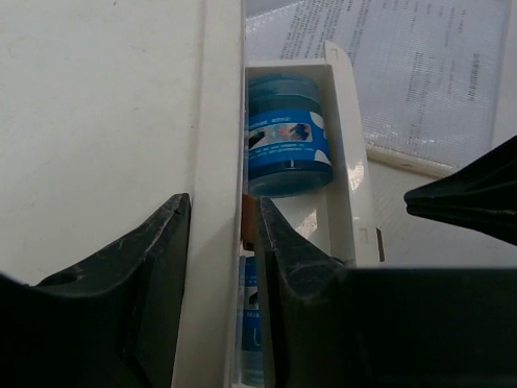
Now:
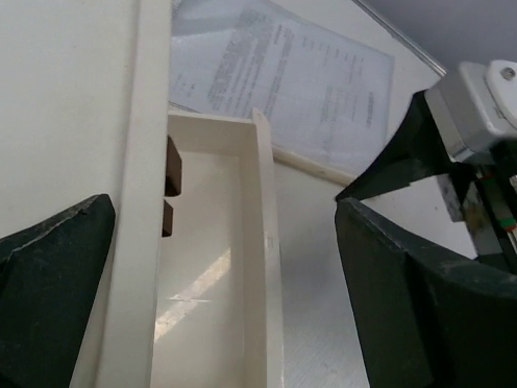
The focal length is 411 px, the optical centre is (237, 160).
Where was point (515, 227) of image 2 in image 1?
moved
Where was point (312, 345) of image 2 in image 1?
hidden
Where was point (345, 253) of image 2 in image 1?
on the gripper
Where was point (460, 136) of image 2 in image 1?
moved
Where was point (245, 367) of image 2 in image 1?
hidden
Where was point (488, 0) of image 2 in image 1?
out of view
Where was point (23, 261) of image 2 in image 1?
on the gripper
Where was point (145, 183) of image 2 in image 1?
moved
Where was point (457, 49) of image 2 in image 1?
out of view
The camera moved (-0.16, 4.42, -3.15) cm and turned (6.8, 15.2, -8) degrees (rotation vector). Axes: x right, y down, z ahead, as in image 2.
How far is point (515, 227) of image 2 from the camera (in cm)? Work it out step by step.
Match in image 1: it moved, so can't triangulate
Depth by eye ≈ 20.7 cm
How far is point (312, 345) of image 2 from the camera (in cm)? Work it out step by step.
Match in image 1: hidden, so can't triangulate
Depth by eye ≈ 38.2 cm
